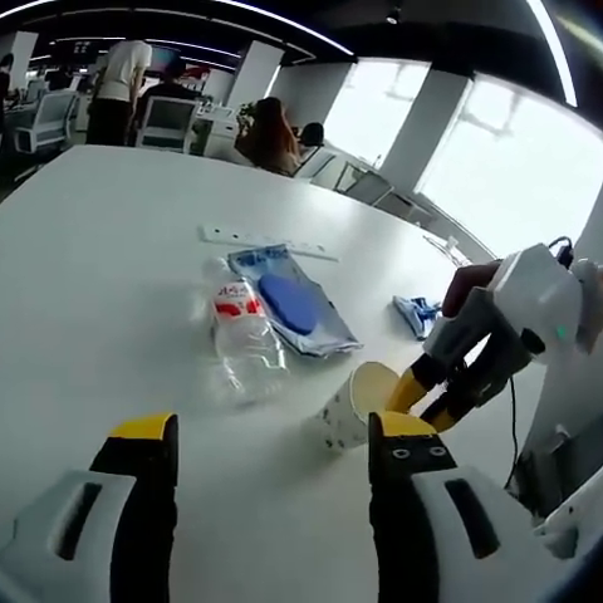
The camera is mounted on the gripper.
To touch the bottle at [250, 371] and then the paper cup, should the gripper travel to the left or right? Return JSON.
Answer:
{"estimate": "right"}
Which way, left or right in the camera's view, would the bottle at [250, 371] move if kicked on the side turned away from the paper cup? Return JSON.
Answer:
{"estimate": "right"}
